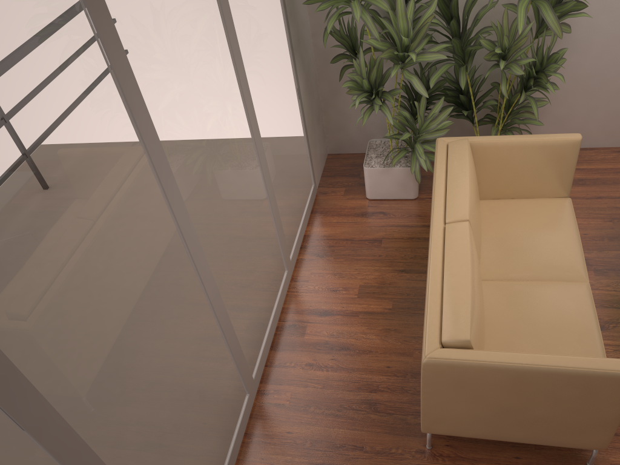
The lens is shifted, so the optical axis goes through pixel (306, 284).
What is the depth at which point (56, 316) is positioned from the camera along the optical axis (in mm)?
1533

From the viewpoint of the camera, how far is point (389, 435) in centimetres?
293

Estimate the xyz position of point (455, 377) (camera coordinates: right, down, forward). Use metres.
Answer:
(0.65, 0.40, 2.32)

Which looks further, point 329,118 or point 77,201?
point 329,118

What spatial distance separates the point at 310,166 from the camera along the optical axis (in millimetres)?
4336

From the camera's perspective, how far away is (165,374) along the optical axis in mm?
2157

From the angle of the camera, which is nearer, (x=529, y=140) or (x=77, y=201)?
(x=77, y=201)

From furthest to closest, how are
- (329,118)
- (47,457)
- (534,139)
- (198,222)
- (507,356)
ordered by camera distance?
(329,118), (534,139), (198,222), (507,356), (47,457)

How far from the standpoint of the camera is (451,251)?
2672mm

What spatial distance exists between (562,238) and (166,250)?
233 centimetres

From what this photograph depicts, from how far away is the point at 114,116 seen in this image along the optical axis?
69.4 inches

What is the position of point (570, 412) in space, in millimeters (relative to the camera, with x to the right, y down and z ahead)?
(1156, 562, 2341)

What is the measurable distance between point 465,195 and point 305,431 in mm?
1589

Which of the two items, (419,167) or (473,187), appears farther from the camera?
(419,167)

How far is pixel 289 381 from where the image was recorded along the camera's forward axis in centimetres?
328

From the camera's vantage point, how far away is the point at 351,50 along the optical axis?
12.3ft

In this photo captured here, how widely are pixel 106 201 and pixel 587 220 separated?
3.41m

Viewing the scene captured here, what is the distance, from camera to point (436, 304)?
2.48 metres

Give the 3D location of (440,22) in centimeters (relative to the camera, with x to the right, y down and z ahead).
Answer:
(87, -170, 347)

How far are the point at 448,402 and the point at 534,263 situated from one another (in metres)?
1.12

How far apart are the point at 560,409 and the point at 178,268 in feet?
5.78

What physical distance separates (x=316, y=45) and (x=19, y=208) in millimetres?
3460

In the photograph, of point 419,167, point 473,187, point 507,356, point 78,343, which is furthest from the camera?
point 419,167
